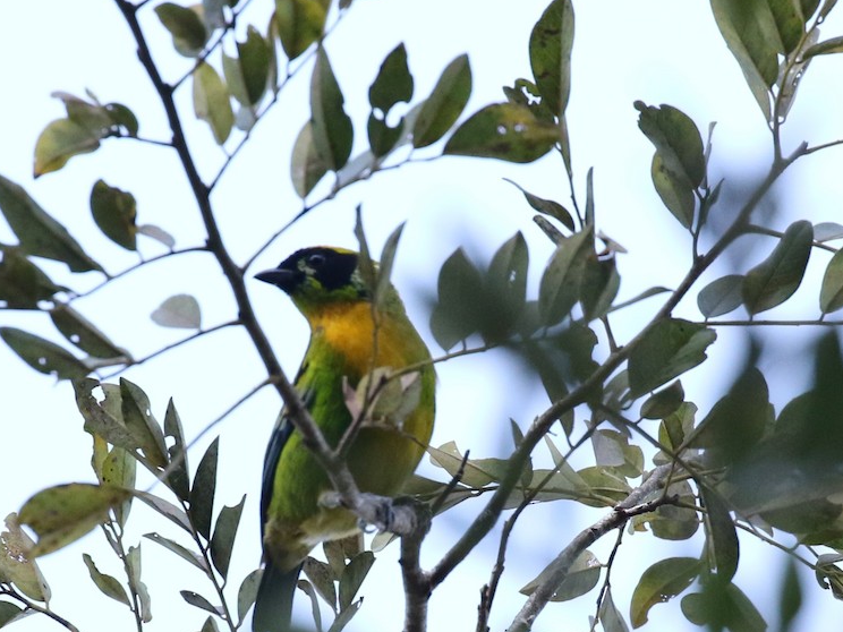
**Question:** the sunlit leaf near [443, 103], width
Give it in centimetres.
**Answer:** About 1.4 centimetres

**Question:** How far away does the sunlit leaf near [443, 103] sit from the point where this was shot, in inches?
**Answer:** About 30.0 inches

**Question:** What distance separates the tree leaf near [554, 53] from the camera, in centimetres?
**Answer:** About 85.3 centimetres

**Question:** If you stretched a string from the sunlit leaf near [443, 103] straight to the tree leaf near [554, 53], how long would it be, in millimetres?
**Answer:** About 109 millimetres

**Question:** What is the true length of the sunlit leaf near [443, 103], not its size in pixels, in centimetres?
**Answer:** About 3.7 centimetres

